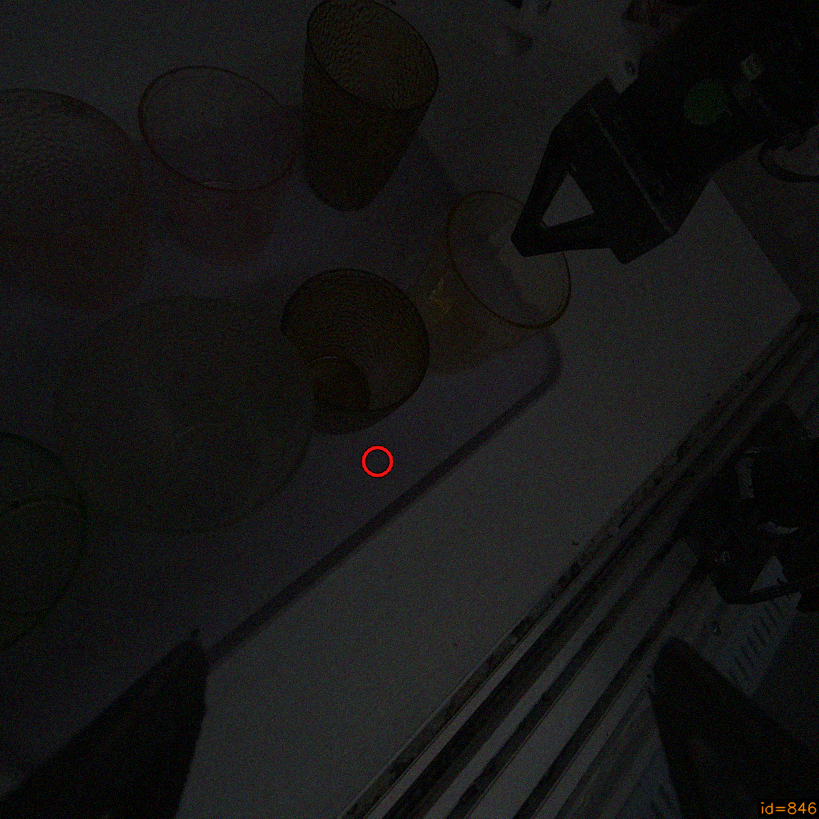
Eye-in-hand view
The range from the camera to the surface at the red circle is 29 centimeters.
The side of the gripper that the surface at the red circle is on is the left.
